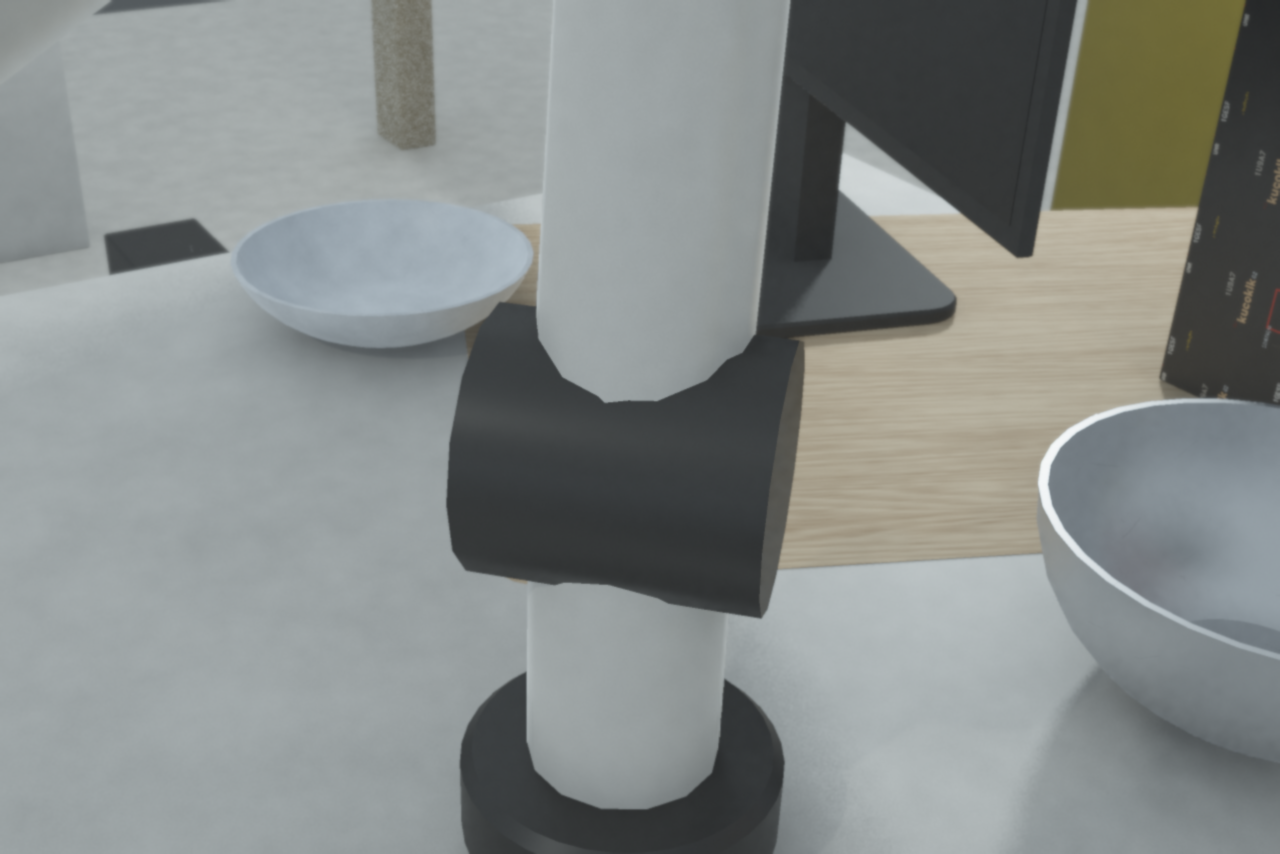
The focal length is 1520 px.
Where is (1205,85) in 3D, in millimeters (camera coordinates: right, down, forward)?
(1009, -610, 2711)

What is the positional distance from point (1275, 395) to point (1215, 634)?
319 millimetres

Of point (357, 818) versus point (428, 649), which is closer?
point (357, 818)

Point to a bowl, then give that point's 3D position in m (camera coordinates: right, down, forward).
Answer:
[382,270], at (-0.153, -0.093, 0.901)

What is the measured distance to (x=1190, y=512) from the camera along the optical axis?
65.0cm

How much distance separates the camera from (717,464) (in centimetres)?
40.5

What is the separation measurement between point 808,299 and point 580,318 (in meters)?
0.486

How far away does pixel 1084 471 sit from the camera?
0.626 m

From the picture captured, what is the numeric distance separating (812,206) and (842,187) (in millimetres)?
172

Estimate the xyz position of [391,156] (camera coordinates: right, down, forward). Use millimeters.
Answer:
(-622, -677, 3804)

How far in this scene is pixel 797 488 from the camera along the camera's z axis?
28.17 inches

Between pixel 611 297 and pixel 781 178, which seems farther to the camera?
pixel 781 178

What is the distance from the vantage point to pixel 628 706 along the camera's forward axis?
457 mm

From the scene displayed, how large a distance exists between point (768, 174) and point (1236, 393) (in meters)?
0.469

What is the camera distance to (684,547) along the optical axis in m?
0.412

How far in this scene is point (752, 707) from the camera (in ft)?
1.712

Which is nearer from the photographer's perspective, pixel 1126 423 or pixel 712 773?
pixel 712 773

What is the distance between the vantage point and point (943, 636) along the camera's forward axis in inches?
24.39
